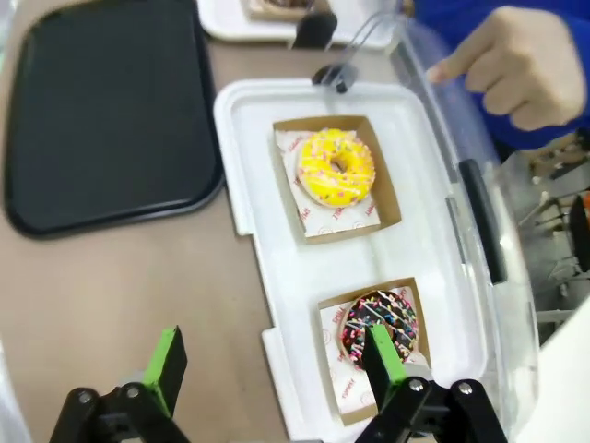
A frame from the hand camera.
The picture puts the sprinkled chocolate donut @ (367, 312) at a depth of 33.9 cm.
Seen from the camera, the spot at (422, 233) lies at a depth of 43.2 cm.
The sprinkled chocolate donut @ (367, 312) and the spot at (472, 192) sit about 17.5 cm from each other.
